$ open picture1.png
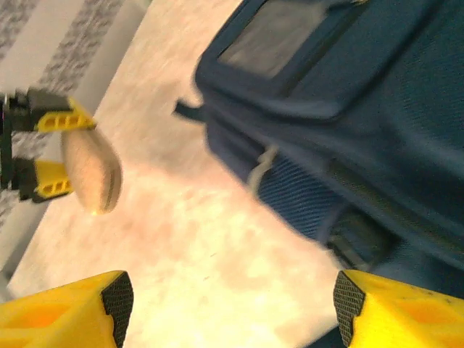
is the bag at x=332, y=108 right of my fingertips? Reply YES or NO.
YES.
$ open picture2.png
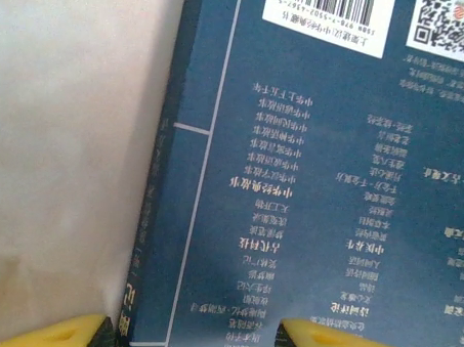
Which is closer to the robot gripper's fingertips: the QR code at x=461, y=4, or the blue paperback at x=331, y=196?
blue paperback
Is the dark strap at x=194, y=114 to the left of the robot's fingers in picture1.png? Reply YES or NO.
YES.
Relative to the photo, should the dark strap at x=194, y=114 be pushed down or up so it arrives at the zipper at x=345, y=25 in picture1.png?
up
